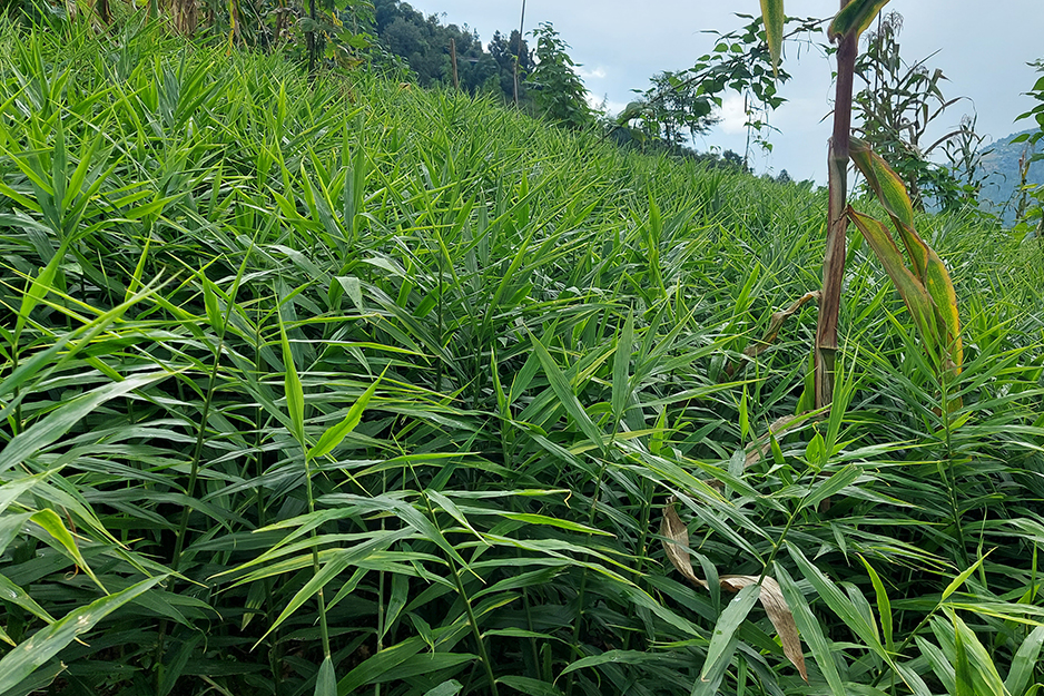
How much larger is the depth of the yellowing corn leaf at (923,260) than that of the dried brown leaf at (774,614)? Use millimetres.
379

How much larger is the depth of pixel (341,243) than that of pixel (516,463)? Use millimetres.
237

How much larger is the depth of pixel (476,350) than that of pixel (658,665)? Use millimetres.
297

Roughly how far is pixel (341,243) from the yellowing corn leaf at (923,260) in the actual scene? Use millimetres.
849

